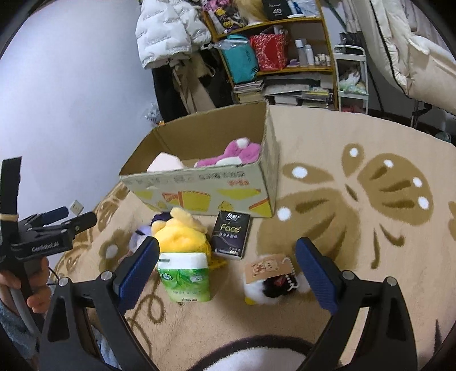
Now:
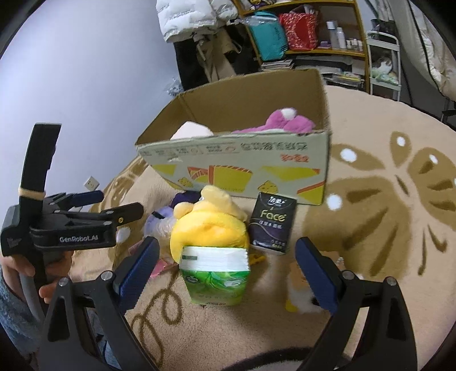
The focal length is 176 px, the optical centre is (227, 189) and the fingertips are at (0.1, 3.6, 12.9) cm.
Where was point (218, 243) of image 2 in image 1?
[185, 249]
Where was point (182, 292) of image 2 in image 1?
[163, 295]
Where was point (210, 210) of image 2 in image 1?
[177, 225]
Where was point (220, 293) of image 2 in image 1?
[189, 288]
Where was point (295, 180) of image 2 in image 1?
[244, 199]
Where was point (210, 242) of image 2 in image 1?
[179, 249]
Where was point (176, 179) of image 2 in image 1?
[154, 202]
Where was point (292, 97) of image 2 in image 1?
[247, 127]
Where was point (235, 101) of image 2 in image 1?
[200, 133]
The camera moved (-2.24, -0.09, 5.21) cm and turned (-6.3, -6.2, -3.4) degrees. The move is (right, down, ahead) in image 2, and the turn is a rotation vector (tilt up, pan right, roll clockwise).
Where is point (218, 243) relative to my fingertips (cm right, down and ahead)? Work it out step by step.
Same point in image 1: (185, 249)
Lens distortion: too large to triangulate
Estimated depth ≈ 14.2 cm
Right of the camera ≈ -0.8 cm
Down from the camera ≈ 4.5 cm
From the fingertips = (right, down, depth) - fingertips = (-0.8, 4.5, 14.2) - (0.1, 3.6, 12.9) = (-0.9, 0.9, 1.3) cm
Between the fingers? maybe
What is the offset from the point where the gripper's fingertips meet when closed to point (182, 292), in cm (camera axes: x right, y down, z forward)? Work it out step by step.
Same point in image 1: (163, 295)
Lens distortion: too large to triangulate
Estimated depth ≈ 18.4 cm
Right of the camera ≈ -5.5 cm
Down from the camera ≈ 12.6 cm
From the fingertips = (right, down, depth) - fingertips = (-5.5, 12.6, 18.4) - (0.1, 3.6, 12.9) = (-5.6, 9.0, 5.5) cm
Between the fingers? no
